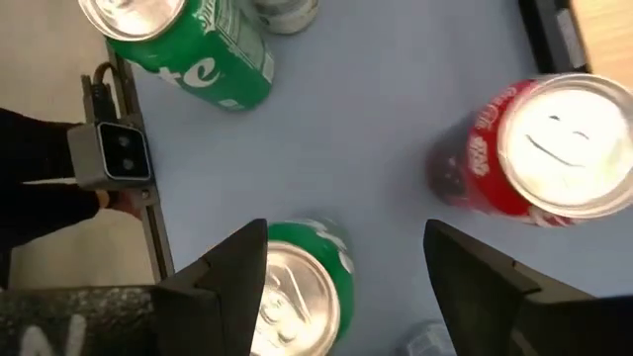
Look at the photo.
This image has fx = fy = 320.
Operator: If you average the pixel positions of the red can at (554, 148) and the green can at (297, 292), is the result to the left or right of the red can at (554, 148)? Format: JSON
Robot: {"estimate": "left"}
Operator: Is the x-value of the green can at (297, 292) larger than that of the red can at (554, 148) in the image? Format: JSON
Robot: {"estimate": "no"}
